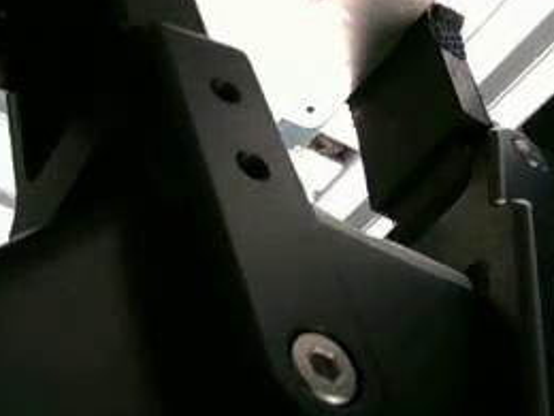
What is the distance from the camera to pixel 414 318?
9.3cm

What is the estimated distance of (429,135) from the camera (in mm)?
142

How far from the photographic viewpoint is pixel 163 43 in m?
0.091

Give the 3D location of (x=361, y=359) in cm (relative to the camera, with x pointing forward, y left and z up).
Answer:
(7.3, -0.7, -1.3)

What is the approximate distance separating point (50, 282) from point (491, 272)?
0.185ft

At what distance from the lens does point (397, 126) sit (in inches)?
5.86

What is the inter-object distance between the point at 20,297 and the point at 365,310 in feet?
0.120

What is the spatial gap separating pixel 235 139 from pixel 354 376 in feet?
0.088

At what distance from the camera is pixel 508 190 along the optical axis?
0.118 metres

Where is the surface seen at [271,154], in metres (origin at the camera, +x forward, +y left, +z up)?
(0.087, 0.001, 0.006)

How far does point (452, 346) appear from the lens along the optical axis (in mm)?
93

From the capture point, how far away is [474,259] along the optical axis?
0.111m

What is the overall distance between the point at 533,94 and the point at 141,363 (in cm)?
21.9

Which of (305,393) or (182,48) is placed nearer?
(305,393)

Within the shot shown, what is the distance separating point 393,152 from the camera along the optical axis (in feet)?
0.486

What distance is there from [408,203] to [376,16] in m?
0.034

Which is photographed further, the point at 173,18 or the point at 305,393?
the point at 173,18

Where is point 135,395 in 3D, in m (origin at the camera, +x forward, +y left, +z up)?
(0.069, 0.011, -0.015)

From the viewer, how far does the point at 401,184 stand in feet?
0.474
